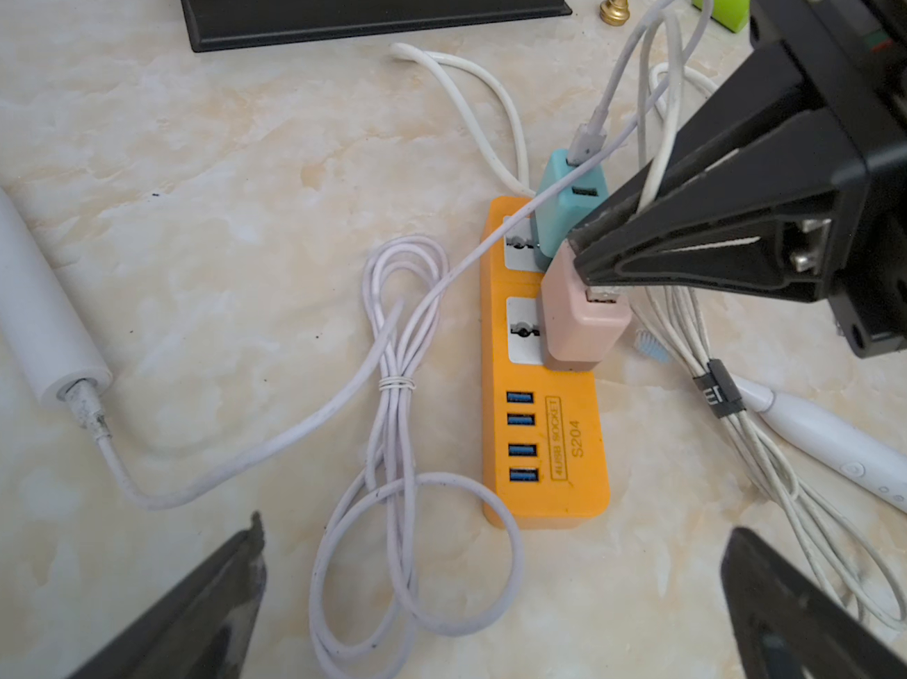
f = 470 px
> In the approach direction, what's the distance between the fingertips and the orange power strip @ (545,455)? (Unit: meters) Number only.
0.082
> Determine whether the gripper is lined up with the pink plastic adapter @ (581,319) to a tolerance of 0.02 m. (yes/no)
no
> The orange power strip @ (545,455) - right of the hand or not? (yes/no)
yes
